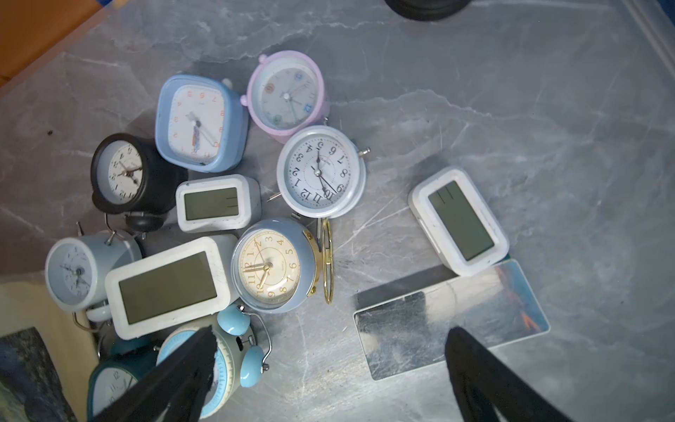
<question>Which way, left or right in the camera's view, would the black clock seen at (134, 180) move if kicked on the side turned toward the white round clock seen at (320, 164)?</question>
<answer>left</answer>
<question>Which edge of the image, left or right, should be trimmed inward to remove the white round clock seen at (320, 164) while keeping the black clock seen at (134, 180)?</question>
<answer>right</answer>
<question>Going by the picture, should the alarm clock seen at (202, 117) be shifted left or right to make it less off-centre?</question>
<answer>right</answer>
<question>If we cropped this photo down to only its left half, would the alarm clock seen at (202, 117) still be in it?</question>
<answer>yes</answer>
